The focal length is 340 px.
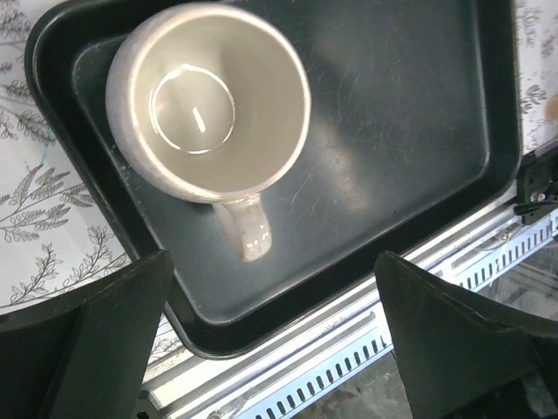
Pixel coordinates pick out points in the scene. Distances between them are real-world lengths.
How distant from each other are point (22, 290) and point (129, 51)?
0.546 ft

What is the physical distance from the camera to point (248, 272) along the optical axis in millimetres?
264

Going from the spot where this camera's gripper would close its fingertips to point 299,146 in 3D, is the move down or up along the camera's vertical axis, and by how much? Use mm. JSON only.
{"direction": "up", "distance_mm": 50}

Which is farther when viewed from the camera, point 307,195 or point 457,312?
point 307,195

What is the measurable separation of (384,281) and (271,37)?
0.363 ft

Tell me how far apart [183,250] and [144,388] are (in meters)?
0.112

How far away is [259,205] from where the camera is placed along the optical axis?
171mm

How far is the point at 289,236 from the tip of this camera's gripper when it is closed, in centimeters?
12.1

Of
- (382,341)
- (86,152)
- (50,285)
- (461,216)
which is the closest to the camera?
(86,152)

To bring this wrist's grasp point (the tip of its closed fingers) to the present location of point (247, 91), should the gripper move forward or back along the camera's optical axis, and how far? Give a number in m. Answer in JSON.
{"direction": "forward", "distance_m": 0.041}

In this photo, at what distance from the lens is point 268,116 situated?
174 millimetres

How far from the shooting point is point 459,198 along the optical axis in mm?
323

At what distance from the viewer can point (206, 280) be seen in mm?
252

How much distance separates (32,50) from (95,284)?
0.430 ft

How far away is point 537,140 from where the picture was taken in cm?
36.2

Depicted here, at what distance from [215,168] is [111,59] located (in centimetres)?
9.0

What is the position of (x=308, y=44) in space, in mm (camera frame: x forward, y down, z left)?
(236, -119, -19)

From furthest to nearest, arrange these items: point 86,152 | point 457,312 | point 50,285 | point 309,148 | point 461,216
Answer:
point 461,216, point 309,148, point 50,285, point 86,152, point 457,312

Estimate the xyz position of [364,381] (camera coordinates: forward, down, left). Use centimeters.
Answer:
(34.9, 17.3, -8.7)

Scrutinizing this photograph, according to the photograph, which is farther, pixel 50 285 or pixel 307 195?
pixel 307 195

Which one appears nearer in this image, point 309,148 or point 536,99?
point 309,148

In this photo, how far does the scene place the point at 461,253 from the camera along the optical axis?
0.358 meters

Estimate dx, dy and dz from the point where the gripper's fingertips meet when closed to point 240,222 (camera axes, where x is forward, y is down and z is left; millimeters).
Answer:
(18, -15, 16)

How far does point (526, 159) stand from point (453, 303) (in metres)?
0.362

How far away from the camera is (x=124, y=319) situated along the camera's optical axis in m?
0.104

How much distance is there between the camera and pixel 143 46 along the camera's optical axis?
0.124m

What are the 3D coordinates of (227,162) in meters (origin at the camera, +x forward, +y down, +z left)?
(0.189, -0.029, 0.029)
